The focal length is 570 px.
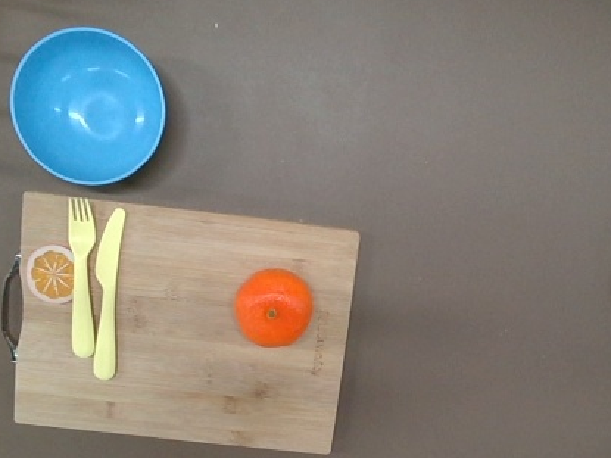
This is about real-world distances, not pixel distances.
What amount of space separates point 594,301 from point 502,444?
0.600ft

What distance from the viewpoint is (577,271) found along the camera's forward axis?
1.934ft

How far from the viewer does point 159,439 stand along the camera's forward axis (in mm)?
590

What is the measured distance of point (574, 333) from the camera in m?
0.594

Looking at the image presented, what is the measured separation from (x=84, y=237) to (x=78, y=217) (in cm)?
2.0

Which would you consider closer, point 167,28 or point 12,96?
point 12,96

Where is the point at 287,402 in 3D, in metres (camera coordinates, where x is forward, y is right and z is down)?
(0.578, -0.018, 0.180)

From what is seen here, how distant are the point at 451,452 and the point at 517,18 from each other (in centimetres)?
45.3

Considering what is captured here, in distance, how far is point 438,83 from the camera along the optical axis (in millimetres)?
572

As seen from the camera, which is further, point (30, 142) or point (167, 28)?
point (167, 28)

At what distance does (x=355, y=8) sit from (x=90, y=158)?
0.289 m

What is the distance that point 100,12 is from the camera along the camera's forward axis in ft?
1.833

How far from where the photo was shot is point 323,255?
568mm

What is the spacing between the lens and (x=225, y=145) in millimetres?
571

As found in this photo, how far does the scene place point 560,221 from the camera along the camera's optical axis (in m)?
0.585

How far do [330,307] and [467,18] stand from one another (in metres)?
0.312

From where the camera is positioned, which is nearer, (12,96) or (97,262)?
(12,96)

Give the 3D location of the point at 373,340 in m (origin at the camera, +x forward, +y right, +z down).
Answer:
(0.589, 0.071, 0.117)

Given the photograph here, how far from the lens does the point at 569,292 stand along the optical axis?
591 millimetres

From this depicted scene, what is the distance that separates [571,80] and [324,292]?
0.325m

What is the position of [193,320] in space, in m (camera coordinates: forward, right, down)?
(0.569, -0.112, 0.092)
